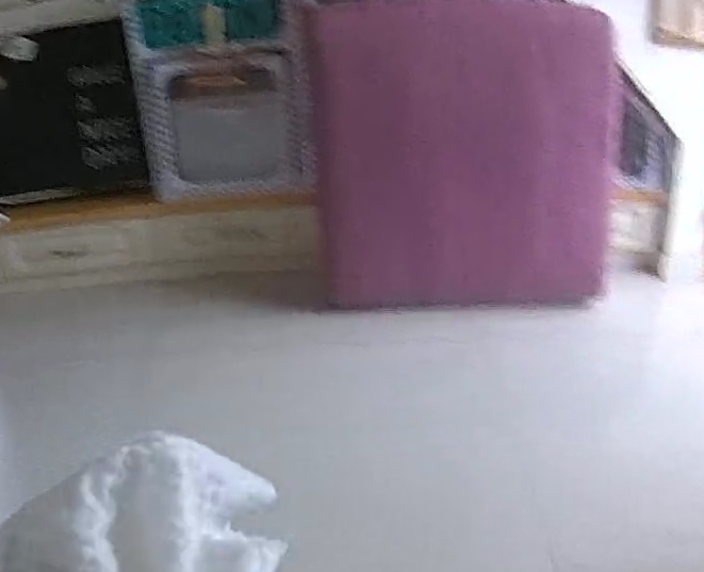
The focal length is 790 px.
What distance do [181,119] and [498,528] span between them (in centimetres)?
129.2

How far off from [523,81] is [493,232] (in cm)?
37.8

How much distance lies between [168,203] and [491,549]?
1.279m

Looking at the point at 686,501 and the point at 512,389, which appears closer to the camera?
the point at 686,501

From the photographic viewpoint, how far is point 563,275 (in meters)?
1.997

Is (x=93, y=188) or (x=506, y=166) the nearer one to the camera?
(x=506, y=166)

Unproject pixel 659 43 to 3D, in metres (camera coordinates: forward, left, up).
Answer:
(1.964, -0.838, 0.677)

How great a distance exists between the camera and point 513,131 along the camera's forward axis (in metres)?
1.846

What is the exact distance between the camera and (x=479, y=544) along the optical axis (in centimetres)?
129.7

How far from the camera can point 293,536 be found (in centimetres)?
131.3

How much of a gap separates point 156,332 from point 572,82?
1.197m

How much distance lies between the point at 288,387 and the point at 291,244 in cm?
54.8

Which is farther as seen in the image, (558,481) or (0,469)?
(558,481)

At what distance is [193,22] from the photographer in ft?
6.283

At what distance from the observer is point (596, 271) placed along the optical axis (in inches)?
78.85

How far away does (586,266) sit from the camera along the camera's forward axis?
6.545ft

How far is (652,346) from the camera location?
6.179 feet

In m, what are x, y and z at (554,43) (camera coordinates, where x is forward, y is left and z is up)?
(1.775, -0.487, 0.580)

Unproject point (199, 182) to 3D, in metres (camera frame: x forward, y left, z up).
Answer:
(2.097, 0.395, 0.281)

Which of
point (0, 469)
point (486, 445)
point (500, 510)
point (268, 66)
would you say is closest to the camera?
point (0, 469)

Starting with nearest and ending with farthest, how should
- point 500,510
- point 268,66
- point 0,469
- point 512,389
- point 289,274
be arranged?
1. point 0,469
2. point 500,510
3. point 512,389
4. point 268,66
5. point 289,274

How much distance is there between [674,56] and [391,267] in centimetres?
99.3

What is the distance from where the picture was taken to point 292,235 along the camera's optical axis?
214.6 cm
